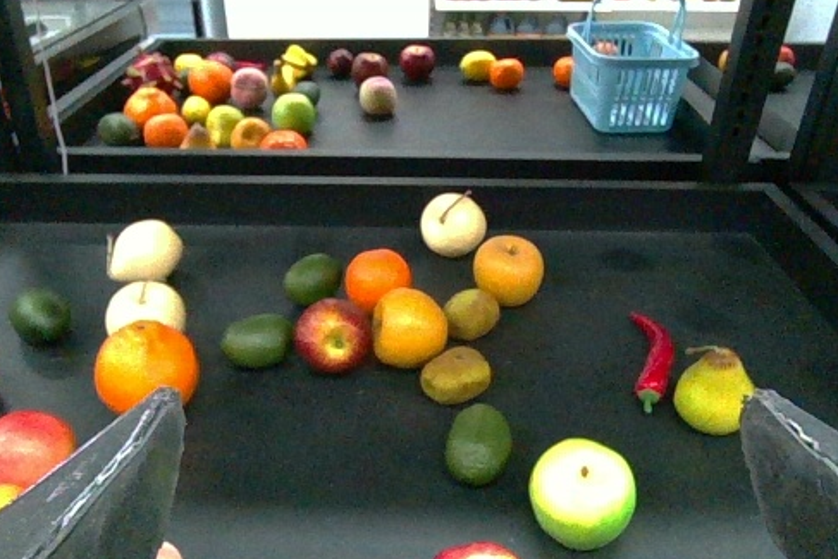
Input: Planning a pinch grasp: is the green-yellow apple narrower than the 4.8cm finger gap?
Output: no
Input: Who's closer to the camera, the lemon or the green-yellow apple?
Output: the green-yellow apple
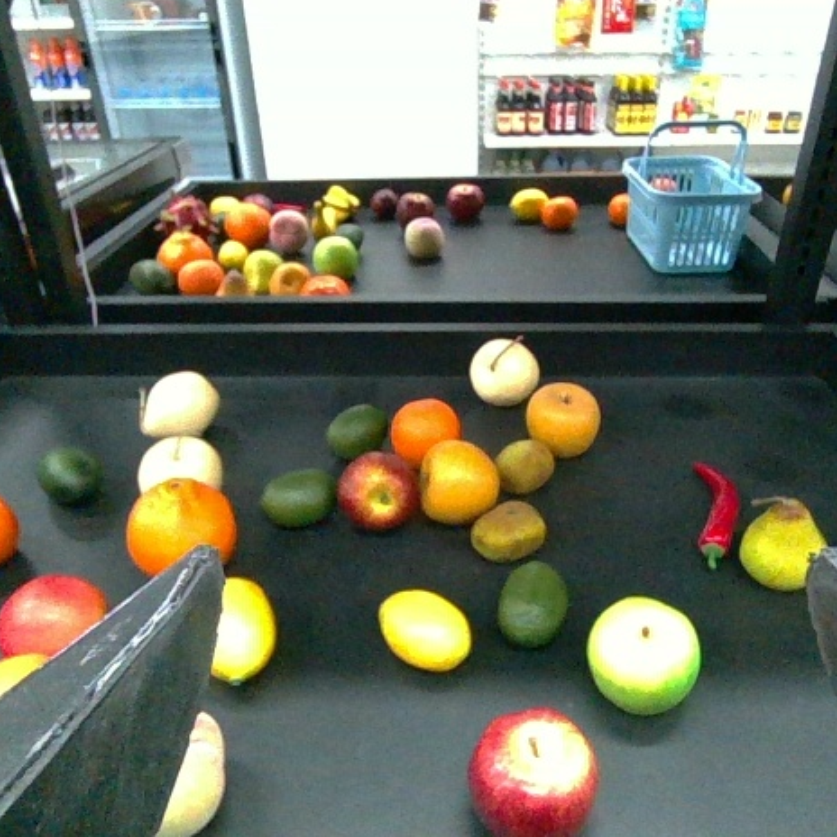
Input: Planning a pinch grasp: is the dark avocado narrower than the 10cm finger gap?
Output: yes
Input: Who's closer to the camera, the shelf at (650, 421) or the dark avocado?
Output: the dark avocado
